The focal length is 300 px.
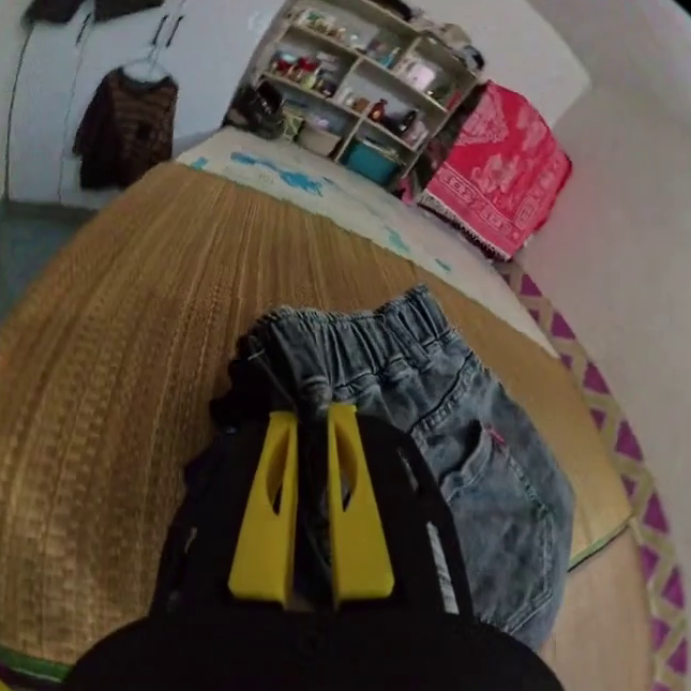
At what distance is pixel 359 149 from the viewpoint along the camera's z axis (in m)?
2.042

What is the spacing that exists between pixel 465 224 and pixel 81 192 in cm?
262.9

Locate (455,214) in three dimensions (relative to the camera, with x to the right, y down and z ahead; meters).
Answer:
(0.798, -0.966, 2.087)

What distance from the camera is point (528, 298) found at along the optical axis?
84.09 inches

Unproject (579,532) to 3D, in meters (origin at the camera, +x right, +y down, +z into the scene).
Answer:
(0.669, 0.469, 0.596)

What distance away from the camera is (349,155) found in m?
2.060

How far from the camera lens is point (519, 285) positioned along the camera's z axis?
87.76 inches

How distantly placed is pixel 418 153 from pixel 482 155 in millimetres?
458

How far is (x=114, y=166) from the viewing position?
4.373 ft

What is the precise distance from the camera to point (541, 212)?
6.888 feet

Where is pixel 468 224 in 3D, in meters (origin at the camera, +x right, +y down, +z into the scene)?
(0.910, -0.921, 2.132)

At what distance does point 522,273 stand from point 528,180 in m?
0.739

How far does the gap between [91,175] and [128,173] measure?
10.14 inches

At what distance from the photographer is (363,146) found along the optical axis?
203.0 cm

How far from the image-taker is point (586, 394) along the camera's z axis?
5.239 feet

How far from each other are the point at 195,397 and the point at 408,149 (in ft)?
7.899

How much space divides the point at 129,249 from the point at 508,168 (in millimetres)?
2433

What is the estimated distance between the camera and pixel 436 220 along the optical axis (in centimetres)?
212.8
